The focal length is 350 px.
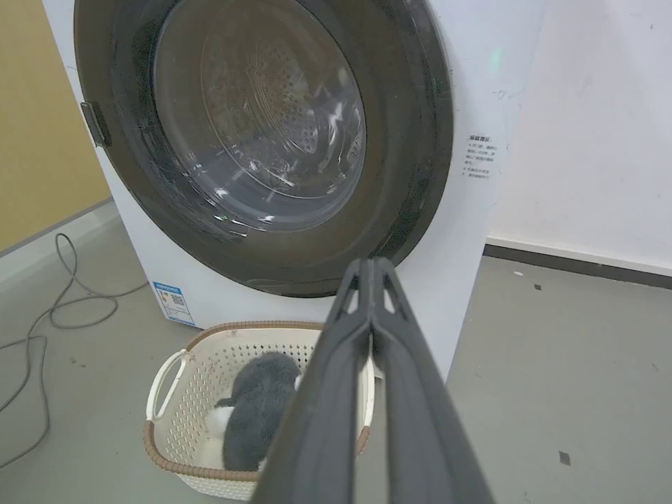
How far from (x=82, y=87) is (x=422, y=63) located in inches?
17.78

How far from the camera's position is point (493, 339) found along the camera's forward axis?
754mm

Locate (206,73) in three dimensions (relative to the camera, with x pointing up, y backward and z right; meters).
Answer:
(0.239, -0.469, -0.173)

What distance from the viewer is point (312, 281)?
1.659ft

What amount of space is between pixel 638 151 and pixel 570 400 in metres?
0.576

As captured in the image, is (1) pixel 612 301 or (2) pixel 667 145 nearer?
(2) pixel 667 145

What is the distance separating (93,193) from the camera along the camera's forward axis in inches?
46.05

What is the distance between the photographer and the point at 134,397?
0.681 meters

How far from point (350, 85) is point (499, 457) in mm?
616

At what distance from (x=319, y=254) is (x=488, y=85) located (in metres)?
0.289

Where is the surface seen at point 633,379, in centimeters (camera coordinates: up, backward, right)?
(-26.5, -64.6, 61.3)

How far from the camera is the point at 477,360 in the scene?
71.0 cm

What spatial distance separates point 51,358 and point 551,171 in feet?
4.002

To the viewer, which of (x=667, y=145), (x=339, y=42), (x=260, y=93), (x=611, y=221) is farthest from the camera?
(x=611, y=221)

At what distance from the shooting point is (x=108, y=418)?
2.130ft

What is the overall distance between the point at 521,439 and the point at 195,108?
750mm

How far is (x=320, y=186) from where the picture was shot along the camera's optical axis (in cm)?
50.1

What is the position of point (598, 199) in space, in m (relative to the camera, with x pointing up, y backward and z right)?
(0.132, -0.796, 0.655)

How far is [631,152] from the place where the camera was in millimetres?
716

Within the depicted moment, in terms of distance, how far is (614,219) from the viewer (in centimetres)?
80.9

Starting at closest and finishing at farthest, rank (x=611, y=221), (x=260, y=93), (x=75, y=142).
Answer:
(x=260, y=93)
(x=611, y=221)
(x=75, y=142)

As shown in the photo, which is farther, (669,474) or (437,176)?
(669,474)

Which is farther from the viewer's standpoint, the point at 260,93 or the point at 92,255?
the point at 92,255
